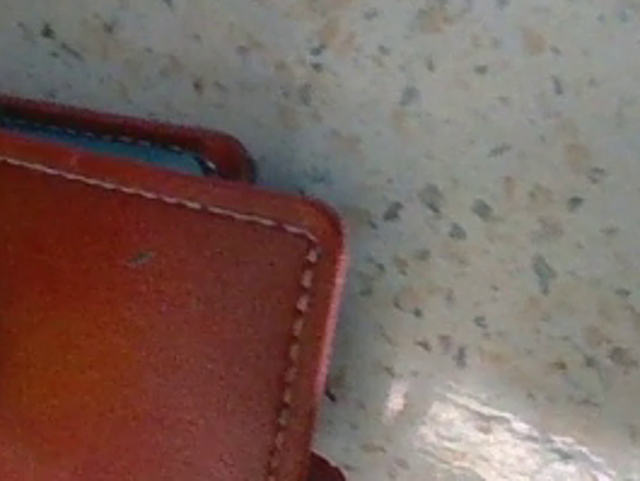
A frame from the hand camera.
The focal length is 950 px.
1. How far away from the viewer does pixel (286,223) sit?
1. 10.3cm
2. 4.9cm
1.
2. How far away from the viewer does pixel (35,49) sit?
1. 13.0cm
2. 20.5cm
1.
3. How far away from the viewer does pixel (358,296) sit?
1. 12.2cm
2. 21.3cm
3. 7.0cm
1.
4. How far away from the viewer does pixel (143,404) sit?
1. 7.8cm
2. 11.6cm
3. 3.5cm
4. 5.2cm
2.
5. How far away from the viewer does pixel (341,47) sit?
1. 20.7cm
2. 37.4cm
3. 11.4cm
3.
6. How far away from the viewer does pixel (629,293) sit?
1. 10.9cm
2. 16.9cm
1.
